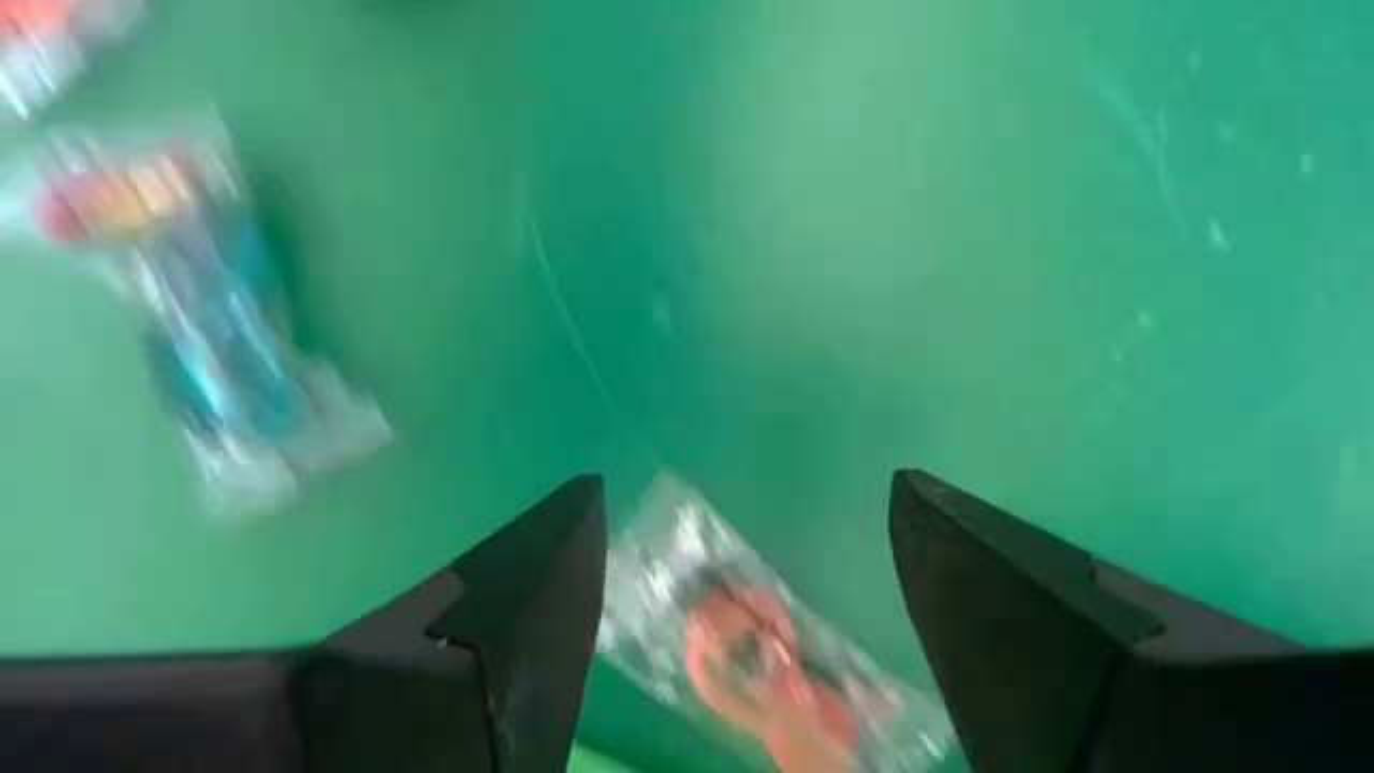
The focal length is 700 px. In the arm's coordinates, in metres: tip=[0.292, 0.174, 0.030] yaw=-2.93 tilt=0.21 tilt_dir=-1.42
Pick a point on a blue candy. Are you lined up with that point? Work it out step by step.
Blue candy: at (211, 323)
Going straight down, the gripper lands at: (736, 453)
Gap right in the image ≈ -0.094 m
Gap up in the image ≈ 0.027 m
Image right, in the arm's axes = (cos(yaw), sin(yaw)) = (cos(-2.93), sin(-2.93)) = (-0.978, -0.210)
Image up, in the arm's axes = (-sin(yaw), cos(yaw)) = (0.210, -0.978)
Move = gap right * image right + gap up * image up = -0.094 * (-0.978, -0.210) + 0.027 * (0.210, -0.978) = (0.098, -0.007) m
Goal = tip + move = (0.292, 0.174) + (0.098, -0.007) = (0.390, 0.167) m
Length of the move = sqrt(0.098^2 + (-0.007)^2) = 0.098 m
Lined up (within 0.02 m)? 0.098 >= 0.02, so no
